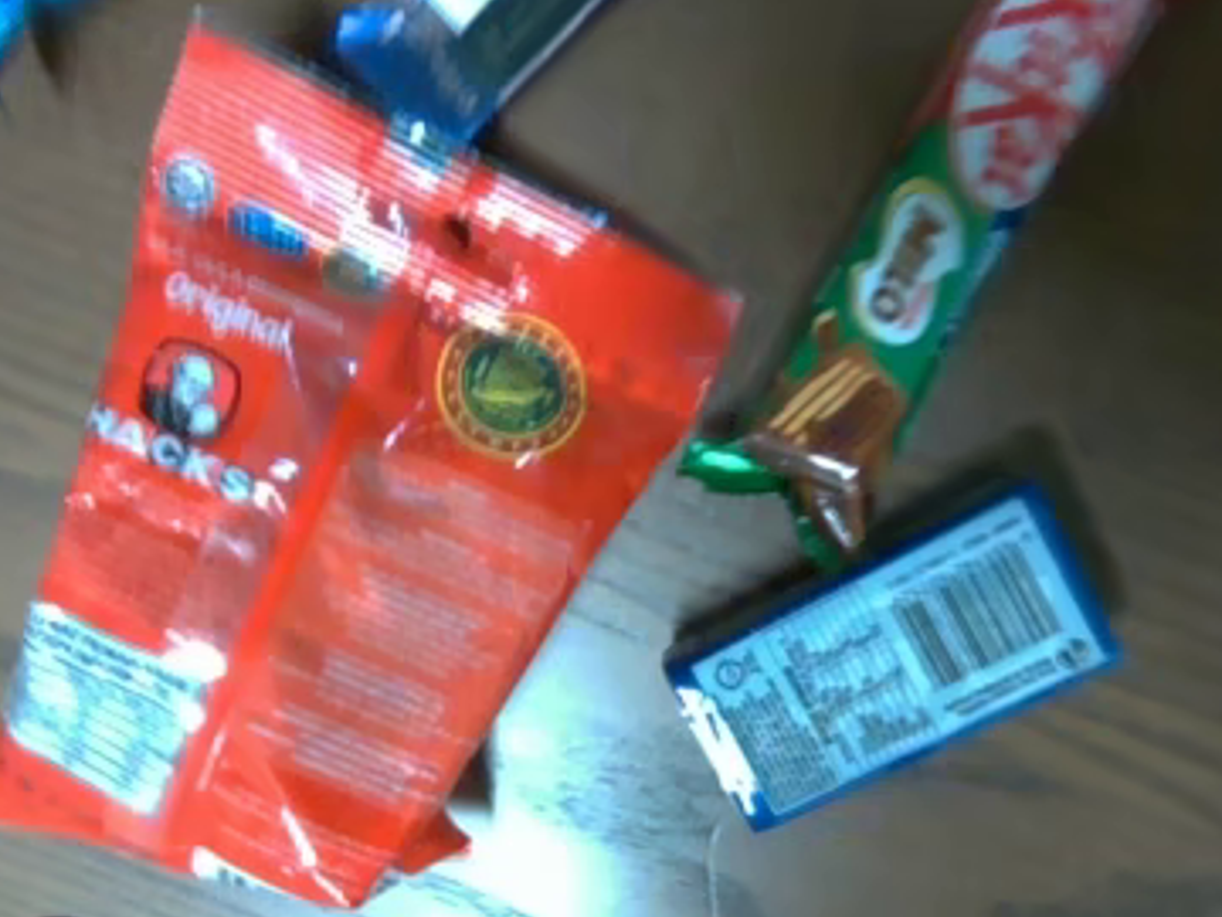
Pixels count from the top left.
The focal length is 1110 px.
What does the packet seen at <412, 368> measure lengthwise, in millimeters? Roughly 144 mm at its longest.
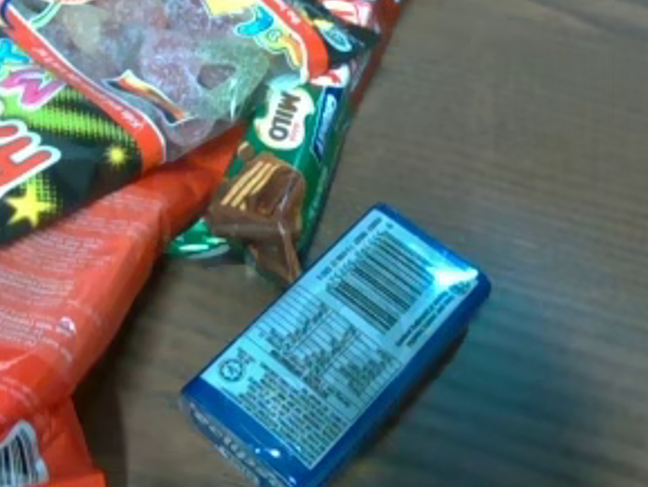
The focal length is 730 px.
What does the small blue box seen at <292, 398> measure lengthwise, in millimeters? Roughly 77 mm at its longest.
